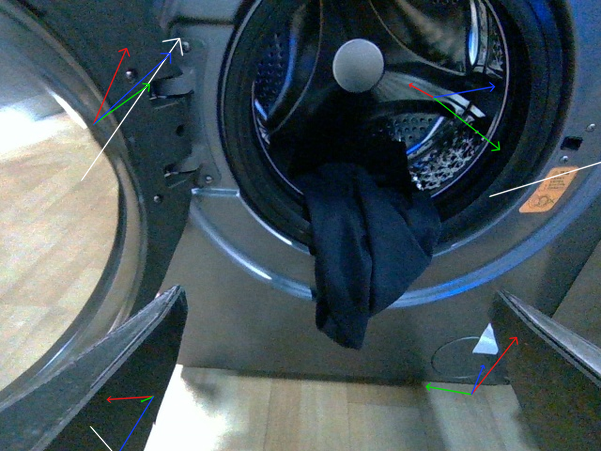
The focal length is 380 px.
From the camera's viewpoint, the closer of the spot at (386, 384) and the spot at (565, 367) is the spot at (565, 367).
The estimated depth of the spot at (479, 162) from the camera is 50.1 centimetres.
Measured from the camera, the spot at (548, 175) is 43.2 centimetres away.
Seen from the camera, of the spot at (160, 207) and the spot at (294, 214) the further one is the spot at (294, 214).
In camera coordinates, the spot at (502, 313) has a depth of 9.5 centimetres.
